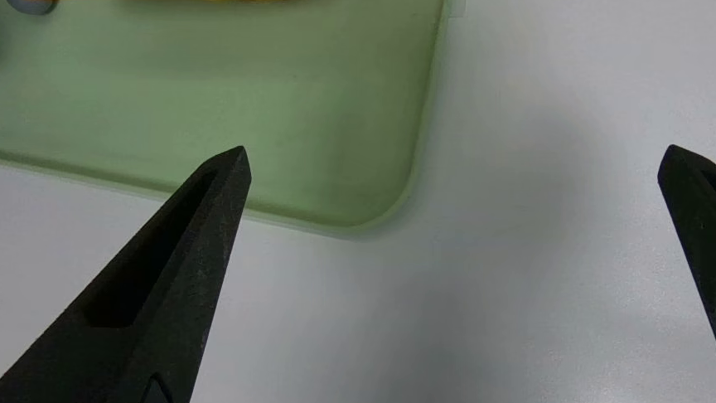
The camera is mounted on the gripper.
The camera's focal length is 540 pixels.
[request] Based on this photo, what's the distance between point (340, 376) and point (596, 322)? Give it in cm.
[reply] roughly 11.5 cm
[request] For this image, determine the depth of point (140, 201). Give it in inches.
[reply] roughly 11.6 in
